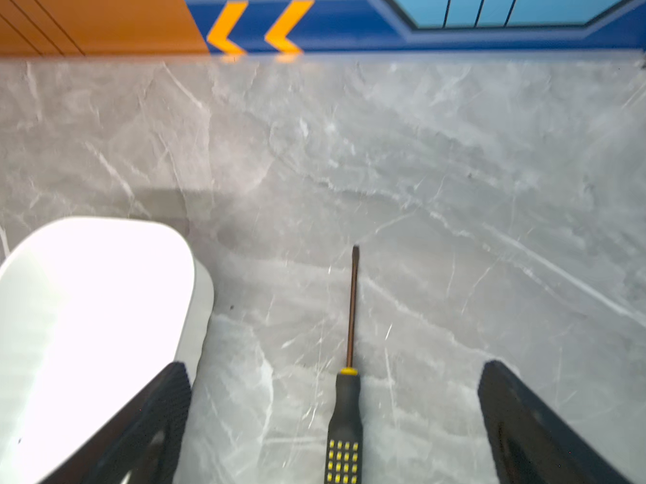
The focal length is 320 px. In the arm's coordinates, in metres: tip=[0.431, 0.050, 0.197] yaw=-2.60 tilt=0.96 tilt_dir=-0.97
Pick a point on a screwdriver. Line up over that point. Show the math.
Screwdriver: at (347, 412)
Going straight down, the gripper lands at: (365, 385)
Gap right in the picture: about -0.013 m
Gap up in the picture: about -0.016 m
Picture right, in the arm's axes = (cos(yaw), sin(yaw)) = (cos(-2.60), sin(-2.60)) = (-0.857, -0.516)
Picture up, in the arm's axes = (-sin(yaw), cos(yaw)) = (0.516, -0.857)
Move = gap right * picture right + gap up * picture up = -0.013 * (-0.857, -0.516) + (-0.016) * (0.516, -0.857) = (0.003, 0.020) m
Goal = tip + move = (0.431, 0.050) + (0.003, 0.020) = (0.434, 0.070) m
Length of the move = sqrt(0.003^2 + 0.020^2) = 0.02022 m
Lined up before moving (within 0.02 m)? 0.02022 >= 0.02, so no
